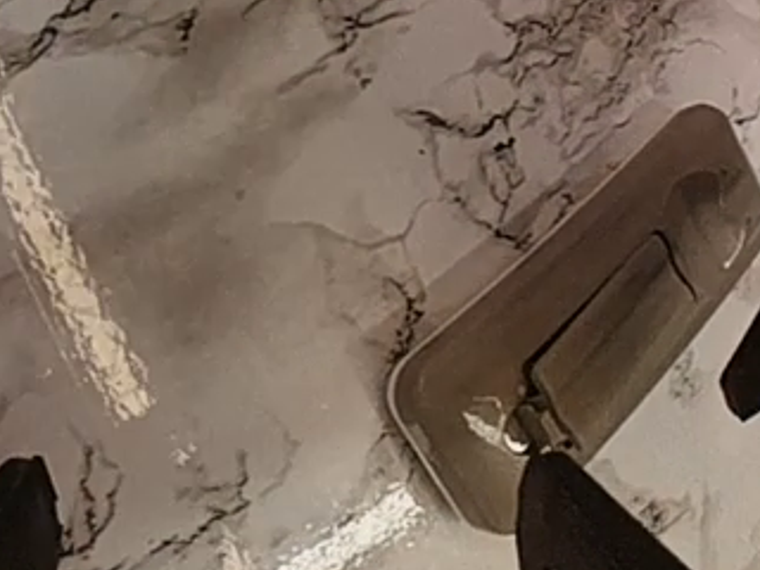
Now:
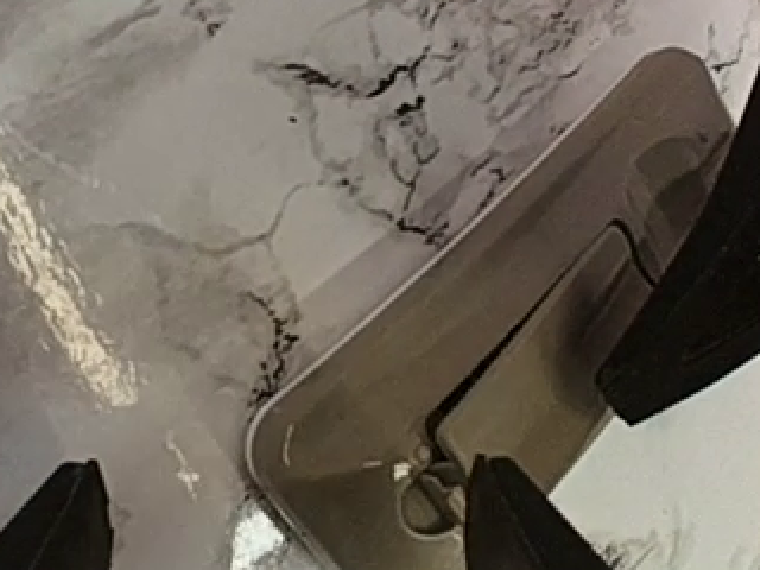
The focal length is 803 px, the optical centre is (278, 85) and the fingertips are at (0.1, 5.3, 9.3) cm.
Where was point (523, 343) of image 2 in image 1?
[587, 318]
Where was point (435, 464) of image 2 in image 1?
[530, 397]
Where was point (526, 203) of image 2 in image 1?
[590, 219]
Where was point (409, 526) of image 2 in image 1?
[507, 447]
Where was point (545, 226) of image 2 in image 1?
[603, 236]
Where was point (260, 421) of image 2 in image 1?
[397, 374]
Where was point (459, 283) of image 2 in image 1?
[541, 276]
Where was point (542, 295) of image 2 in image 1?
[601, 284]
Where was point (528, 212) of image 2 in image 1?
[592, 226]
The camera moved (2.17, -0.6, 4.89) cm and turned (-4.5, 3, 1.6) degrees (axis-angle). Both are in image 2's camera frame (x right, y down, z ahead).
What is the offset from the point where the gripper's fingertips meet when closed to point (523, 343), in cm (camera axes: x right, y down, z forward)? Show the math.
In image 1: (587, 318)
Lens distortion: large, but it mostly cancels out here
With the camera's turn undone = (587, 318) rotated by (4.5, -3, -1.6) degrees = (540, 240)
Parallax in y = 240 - 343 = -103 px
Pixels from centre = 240 - 85 = 155 px
Depth = (focal length * move down - pixels from centre * move ahead) / parallax = (803 * (-0.6) - 155 * 4.89) / (-103) = (-481.8 - 757.95) / (-103) = -1239.75 / (-103) = 12.0 cm
Right of the camera ~ 3.9 cm
Down from the camera ~ 4.1 cm
Offset = (right, down, depth) - fingertips = (3.9, 4.1, 12.0) - (0.1, 5.3, 9.3) = (3.8, -1.2, 2.7) cm
Is that point where the fingertips would close? no
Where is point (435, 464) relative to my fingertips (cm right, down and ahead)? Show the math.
In image 1: (530, 397)
Lens distortion: large, but it mostly cancels out here
With the camera's turn undone = (530, 397) rotated by (4.5, -3, -1.6) degrees = (486, 316)
Parallax in y = 316 - 464 = -148 px
Pixels from centre = 316 - 85 = 231 px
Depth = (focal length * move down - pixels from centre * move ahead) / parallax = (803 * (-0.6) - 231 * 4.89) / (-148) = (-481.8 - 1129.59) / (-148) = -1611.39 / (-148) = 10.9 cm
Right of the camera ~ 2.3 cm
Down from the camera ~ 5.6 cm
Offset = (right, down, depth) - fingertips = (2.3, 5.6, 10.9) - (0.1, 5.3, 9.3) = (2.2, 0.3, 1.6) cm
Is that point where the fingertips would close? maybe
